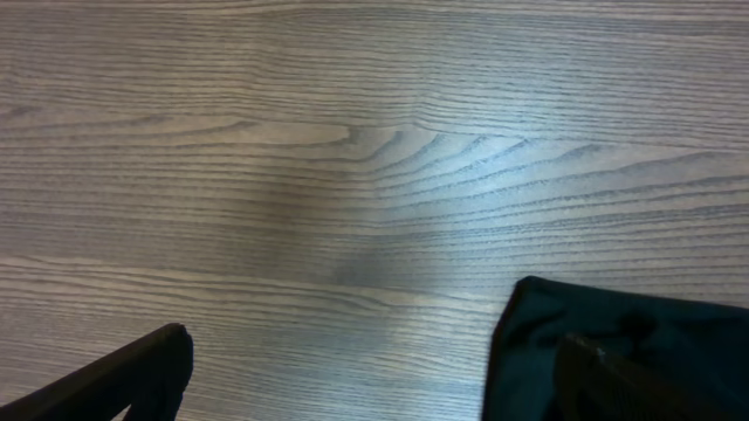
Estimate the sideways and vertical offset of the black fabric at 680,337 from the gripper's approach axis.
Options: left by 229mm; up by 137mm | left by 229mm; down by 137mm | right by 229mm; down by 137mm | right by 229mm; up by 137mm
right by 229mm; down by 137mm

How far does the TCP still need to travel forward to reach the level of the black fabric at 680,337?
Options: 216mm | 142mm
142mm

